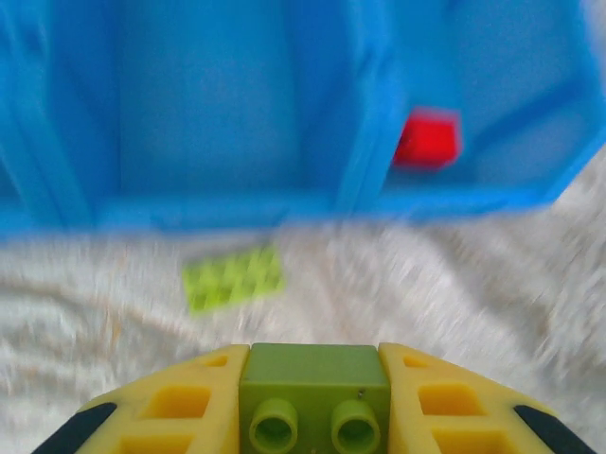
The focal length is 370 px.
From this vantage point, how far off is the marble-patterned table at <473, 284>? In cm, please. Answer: I'd estimate 30.0 cm.
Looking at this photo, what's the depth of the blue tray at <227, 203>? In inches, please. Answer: 8.2 in, roughly.
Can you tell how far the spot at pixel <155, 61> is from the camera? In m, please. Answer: 0.268 m, roughly.
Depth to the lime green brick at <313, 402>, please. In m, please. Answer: Depth: 0.071 m.
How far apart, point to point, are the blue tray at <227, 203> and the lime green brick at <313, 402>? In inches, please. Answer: My estimate is 6.0 in.
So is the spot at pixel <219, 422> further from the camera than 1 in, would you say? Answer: yes
